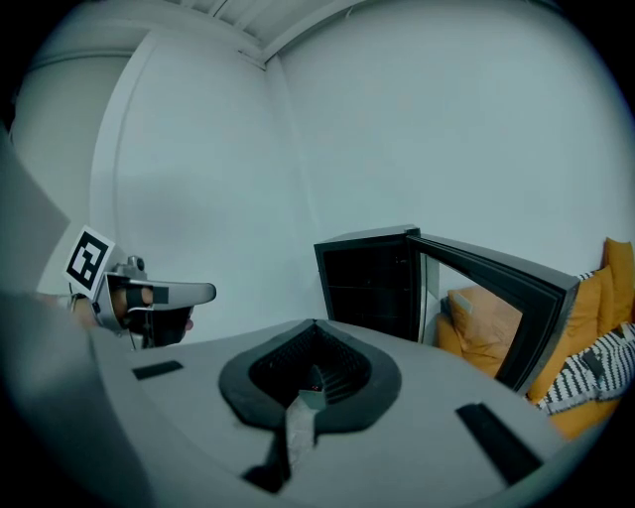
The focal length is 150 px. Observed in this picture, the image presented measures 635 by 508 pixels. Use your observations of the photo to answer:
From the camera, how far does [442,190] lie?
0.554 metres

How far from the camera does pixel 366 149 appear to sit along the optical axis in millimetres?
690

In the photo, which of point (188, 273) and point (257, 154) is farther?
point (257, 154)

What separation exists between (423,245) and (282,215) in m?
0.815

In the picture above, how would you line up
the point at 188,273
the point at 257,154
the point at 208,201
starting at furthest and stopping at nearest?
the point at 257,154, the point at 208,201, the point at 188,273

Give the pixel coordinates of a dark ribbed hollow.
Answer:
(309, 370)

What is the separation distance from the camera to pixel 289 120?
0.843 meters

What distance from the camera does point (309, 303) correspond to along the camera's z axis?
1.052m

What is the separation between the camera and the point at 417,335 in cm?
39.1

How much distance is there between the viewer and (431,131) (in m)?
0.495

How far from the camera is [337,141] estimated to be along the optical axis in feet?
2.474

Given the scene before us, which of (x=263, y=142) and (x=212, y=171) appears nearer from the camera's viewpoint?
(x=212, y=171)

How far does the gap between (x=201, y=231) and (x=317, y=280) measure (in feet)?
2.394

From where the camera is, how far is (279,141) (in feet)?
2.997

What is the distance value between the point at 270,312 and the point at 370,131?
113.4 cm

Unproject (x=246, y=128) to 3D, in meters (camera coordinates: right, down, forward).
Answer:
(-0.436, -0.750, 0.719)

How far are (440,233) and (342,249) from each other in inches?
20.35

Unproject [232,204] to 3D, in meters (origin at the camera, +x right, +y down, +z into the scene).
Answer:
(-0.419, -0.225, 0.667)
